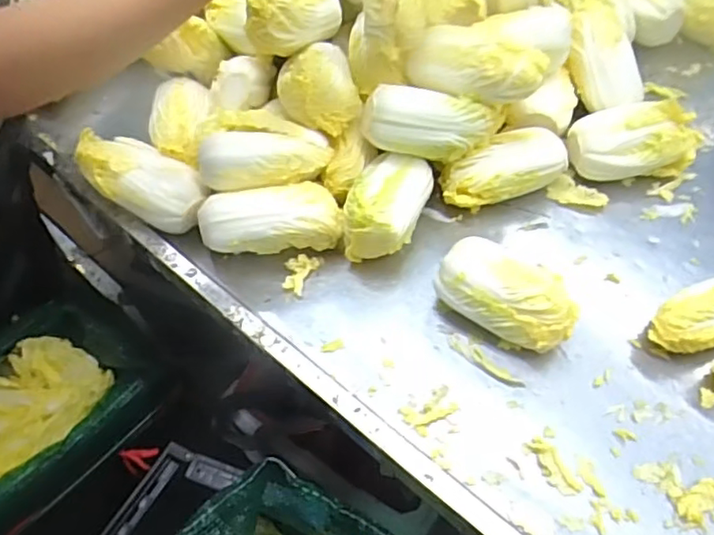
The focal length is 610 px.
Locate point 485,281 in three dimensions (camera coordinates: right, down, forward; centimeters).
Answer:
(11.6, 1.3, 54.9)

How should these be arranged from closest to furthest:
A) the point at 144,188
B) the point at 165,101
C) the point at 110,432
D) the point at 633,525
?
the point at 633,525, the point at 144,188, the point at 165,101, the point at 110,432

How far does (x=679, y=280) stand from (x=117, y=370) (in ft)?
2.38

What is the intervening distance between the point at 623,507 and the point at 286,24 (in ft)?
1.84

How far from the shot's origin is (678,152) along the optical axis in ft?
2.20

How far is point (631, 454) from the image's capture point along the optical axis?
1.713ft

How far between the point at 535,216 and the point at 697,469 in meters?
0.30

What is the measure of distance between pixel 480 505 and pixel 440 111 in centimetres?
37.3

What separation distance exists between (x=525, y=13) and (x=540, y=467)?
50.0cm

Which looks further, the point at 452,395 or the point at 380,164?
the point at 380,164

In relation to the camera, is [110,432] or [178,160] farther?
[110,432]

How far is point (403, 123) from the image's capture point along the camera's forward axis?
0.61m

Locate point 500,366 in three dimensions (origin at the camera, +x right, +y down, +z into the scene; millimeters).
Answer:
(134, 92, 565)

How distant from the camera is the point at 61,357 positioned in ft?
2.79

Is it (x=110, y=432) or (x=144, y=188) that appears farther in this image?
(x=110, y=432)

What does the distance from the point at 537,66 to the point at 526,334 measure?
26.5 centimetres

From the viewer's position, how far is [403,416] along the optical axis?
540 mm

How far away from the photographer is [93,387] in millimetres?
847

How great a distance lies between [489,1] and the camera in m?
0.71

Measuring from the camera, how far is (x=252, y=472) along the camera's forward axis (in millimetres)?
630

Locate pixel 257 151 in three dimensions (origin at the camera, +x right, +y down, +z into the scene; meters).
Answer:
(-0.101, -0.118, 0.617)

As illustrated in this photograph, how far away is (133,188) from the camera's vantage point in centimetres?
63.0

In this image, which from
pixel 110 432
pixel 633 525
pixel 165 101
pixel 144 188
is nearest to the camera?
pixel 633 525
